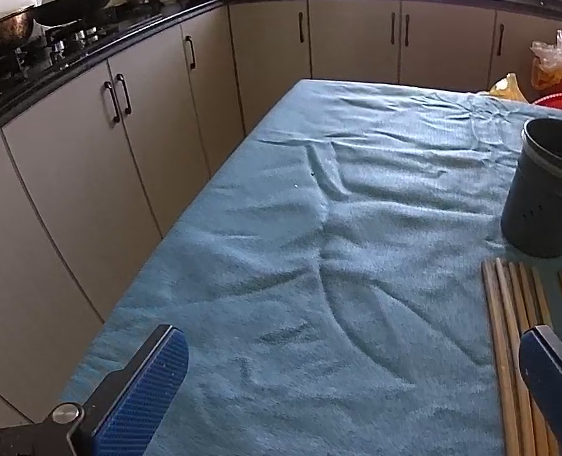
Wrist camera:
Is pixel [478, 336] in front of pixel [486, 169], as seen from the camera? yep
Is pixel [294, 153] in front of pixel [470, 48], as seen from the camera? yep
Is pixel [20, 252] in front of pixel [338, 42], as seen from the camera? yep
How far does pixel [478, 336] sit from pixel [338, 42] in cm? 146.2 centimetres
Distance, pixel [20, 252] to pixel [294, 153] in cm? 73.5 centimetres
